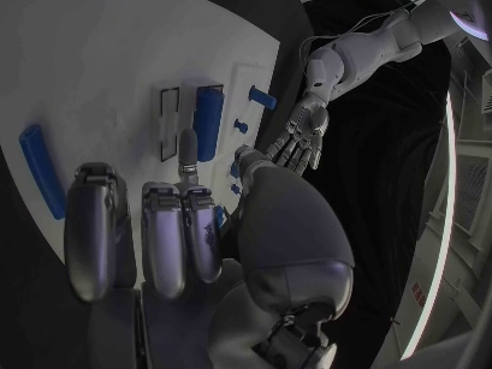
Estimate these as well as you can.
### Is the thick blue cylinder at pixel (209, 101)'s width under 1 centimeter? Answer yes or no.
no

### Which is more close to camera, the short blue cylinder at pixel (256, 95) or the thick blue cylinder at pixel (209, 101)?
the thick blue cylinder

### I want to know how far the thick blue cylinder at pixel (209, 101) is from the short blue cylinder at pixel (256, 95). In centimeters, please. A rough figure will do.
approx. 13 centimeters

